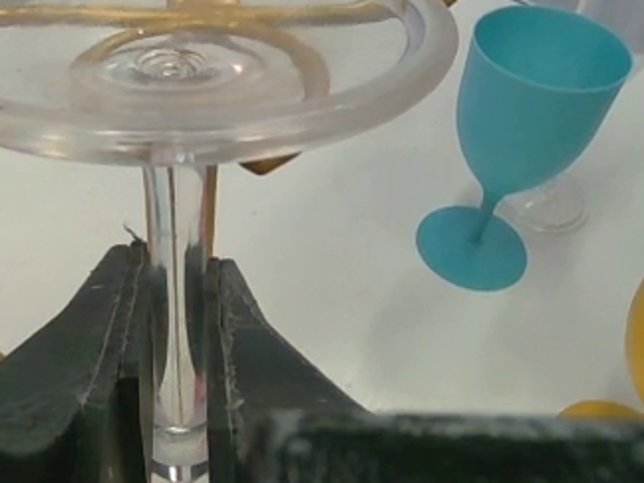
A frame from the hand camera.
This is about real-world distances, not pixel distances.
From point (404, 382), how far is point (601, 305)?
6.0 inches
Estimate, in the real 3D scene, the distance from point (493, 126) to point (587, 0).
4.0 inches
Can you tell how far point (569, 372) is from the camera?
19.5 inches
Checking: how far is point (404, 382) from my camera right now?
18.6 inches
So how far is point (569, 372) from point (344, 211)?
6.9 inches
